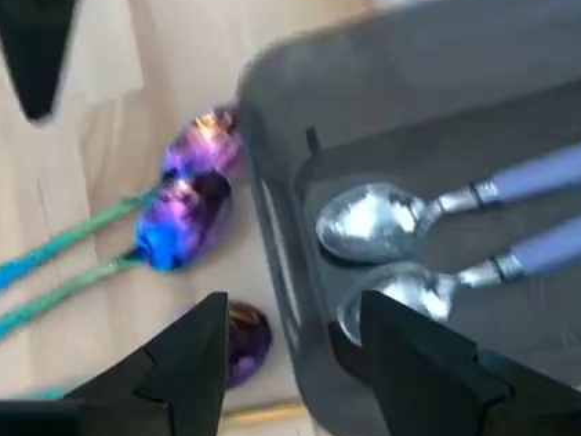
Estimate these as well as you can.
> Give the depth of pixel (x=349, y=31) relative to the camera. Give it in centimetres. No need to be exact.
About 17 centimetres.
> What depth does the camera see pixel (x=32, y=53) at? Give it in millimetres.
About 145 millimetres.
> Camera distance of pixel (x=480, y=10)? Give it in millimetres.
About 175 millimetres.
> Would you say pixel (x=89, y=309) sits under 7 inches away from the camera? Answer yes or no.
No.
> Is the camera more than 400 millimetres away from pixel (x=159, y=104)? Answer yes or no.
No.
